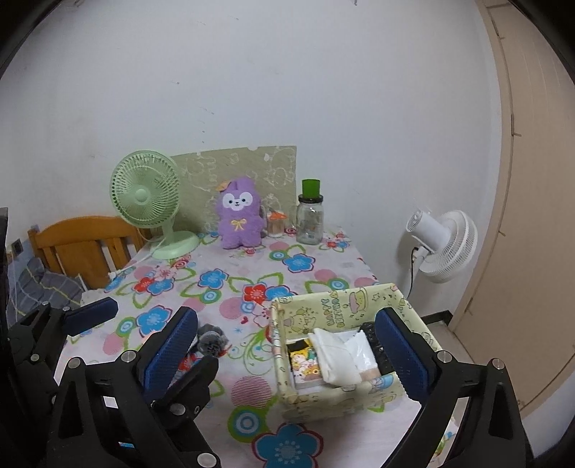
<question>For the pale yellow cartoon-print box and the purple plush animal, whose distance to the camera is larger?</question>
<answer>The purple plush animal</answer>
<question>Test: the purple plush animal width greater than 300 mm?</question>
<answer>No</answer>
<question>Compute the norm of the vector from the purple plush animal at column 239, row 218 to the pale yellow cartoon-print box at column 338, row 306. I need it in millimeters. Roughly is fine.</question>
<answer>About 408 mm</answer>
<question>What distance separates the white fan from the camera in millimeters? Roughly is fine.</question>
<answer>About 623 mm</answer>
